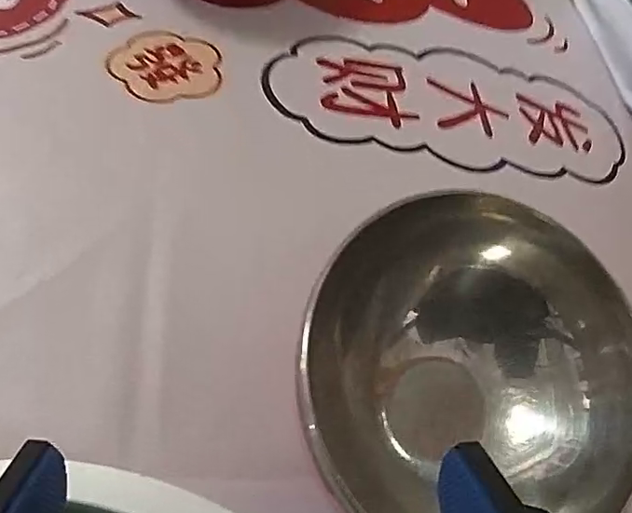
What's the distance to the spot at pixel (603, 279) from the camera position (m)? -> about 0.178 meters
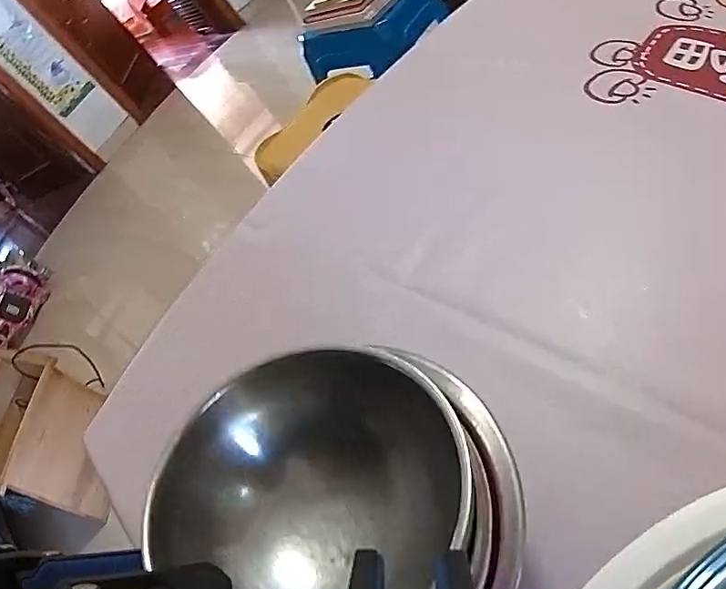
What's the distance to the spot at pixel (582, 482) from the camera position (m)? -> about 0.195 meters
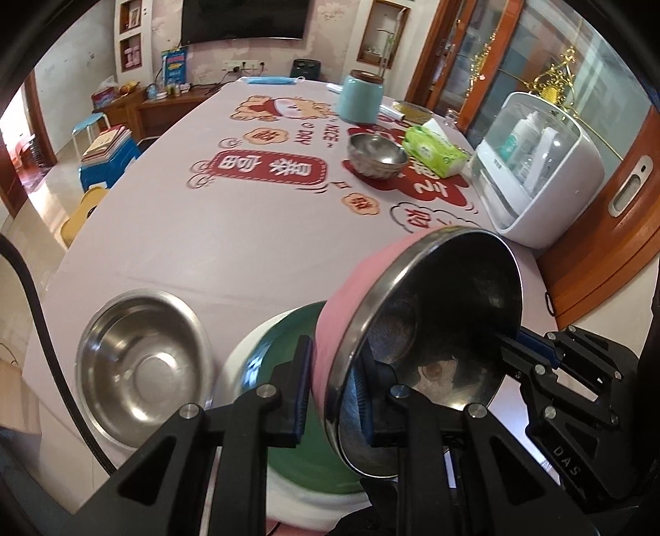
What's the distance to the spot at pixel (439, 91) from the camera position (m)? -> about 0.967 meters
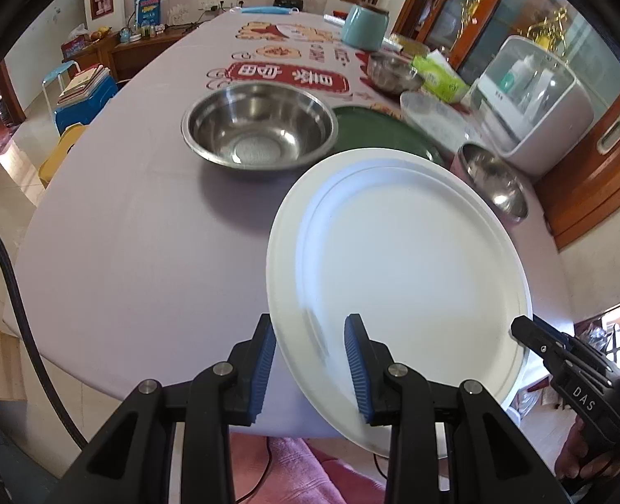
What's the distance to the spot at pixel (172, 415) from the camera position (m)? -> about 0.062 meters
